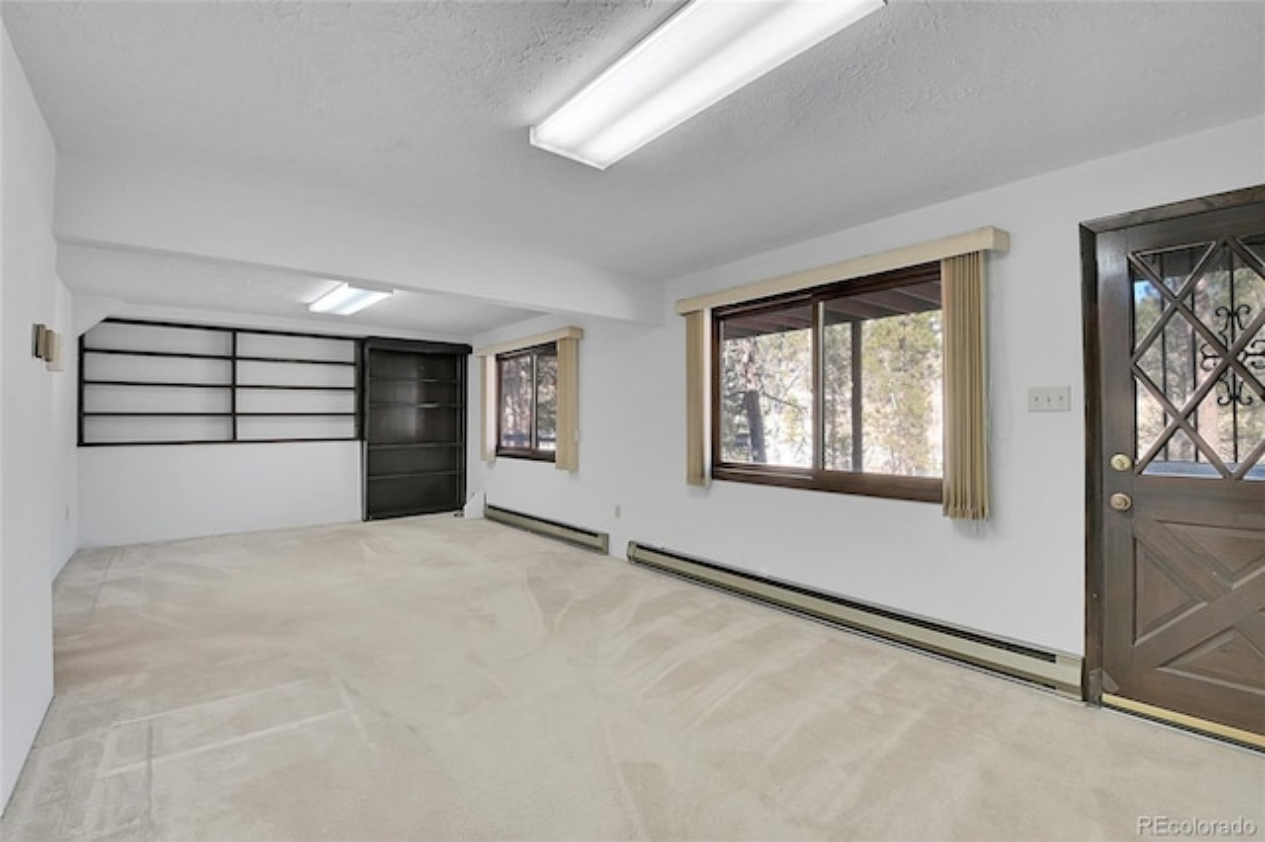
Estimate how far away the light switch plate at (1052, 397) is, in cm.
281.2
